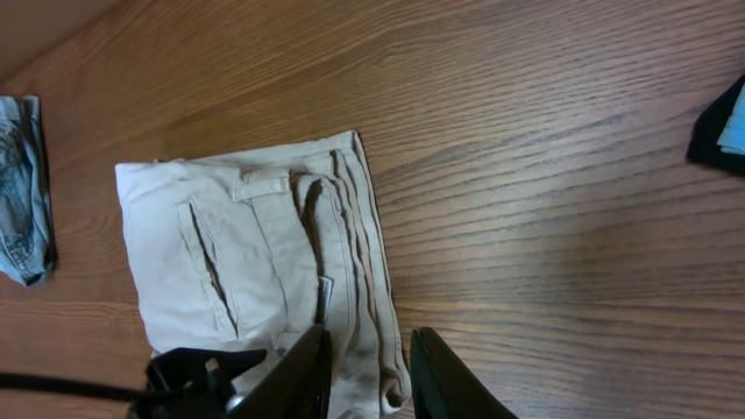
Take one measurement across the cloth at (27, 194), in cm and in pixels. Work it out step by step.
True size ≈ 28.4 cm
Endpoints: (27, 97), (27, 285)
Size in the image = 285 - 97 = 188 px
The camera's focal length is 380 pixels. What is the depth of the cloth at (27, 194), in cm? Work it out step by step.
Depth = focal length · true size / size in the image = 380 · 28.4 / 188 = 57.4 cm
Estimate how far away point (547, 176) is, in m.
0.258
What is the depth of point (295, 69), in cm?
34.9
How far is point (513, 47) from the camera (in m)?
0.262
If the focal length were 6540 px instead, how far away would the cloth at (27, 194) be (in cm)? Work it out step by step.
Depth = focal length · true size / size in the image = 6540 · 28.4 / 188 = 988.0 cm
